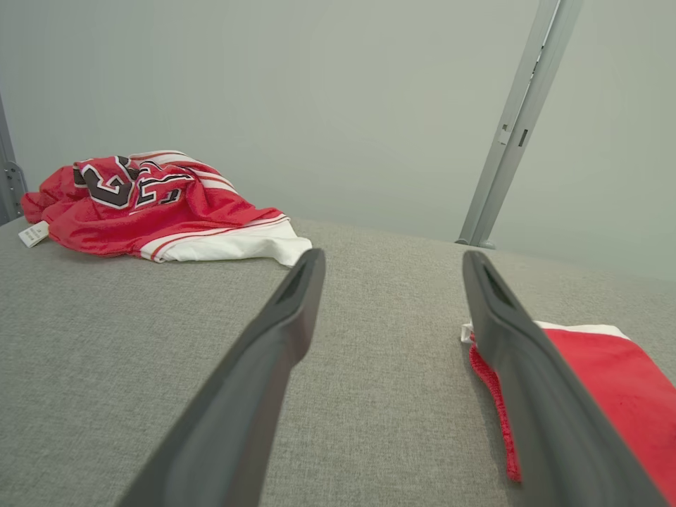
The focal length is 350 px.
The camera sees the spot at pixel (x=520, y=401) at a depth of 6.6 centimetres.
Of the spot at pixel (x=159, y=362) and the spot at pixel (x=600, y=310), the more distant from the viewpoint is the spot at pixel (x=600, y=310).
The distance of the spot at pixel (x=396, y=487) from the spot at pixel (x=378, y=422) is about 3.8 centimetres.
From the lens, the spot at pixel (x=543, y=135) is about 64.1 centimetres away.
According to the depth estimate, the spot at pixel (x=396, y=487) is 18.8 centimetres from the camera.
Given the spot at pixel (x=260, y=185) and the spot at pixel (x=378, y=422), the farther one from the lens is the spot at pixel (x=260, y=185).
